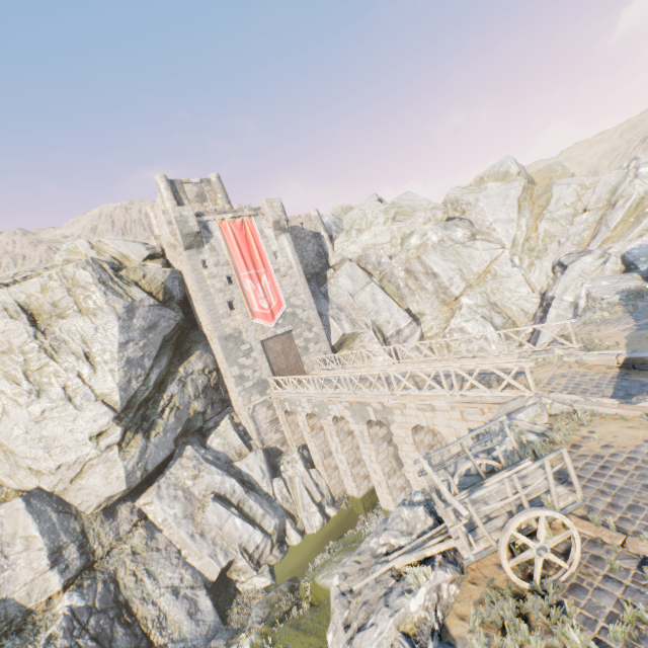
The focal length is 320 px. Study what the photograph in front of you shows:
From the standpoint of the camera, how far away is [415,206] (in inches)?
1398

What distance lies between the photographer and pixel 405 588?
4.90 metres

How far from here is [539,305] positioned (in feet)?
84.0

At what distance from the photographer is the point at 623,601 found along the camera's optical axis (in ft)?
13.4

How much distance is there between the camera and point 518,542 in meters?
4.98

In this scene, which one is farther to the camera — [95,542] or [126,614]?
[95,542]

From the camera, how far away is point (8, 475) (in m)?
17.5

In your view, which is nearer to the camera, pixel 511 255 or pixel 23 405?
pixel 23 405

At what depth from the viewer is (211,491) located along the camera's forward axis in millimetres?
19656

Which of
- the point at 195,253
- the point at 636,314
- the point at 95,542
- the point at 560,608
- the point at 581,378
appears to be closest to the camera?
the point at 560,608

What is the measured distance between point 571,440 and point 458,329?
21.1 meters

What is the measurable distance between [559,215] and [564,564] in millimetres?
30678

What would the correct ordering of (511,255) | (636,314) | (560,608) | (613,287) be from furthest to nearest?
(511,255), (613,287), (636,314), (560,608)

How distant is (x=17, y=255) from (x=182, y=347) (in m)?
64.6

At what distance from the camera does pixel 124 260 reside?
23812 millimetres

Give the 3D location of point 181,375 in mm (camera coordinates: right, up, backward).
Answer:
(-9673, -3477, -22031)

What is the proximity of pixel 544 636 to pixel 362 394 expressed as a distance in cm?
1202

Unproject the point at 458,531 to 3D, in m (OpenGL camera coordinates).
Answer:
(1.97, -3.03, -4.75)

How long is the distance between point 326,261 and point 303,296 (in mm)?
7508

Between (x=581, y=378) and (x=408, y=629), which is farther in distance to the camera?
(x=581, y=378)

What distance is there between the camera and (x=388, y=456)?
17734mm

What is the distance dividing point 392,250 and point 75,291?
87.4 feet

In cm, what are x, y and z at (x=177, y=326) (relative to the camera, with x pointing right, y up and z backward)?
(-1037, -18, -2297)
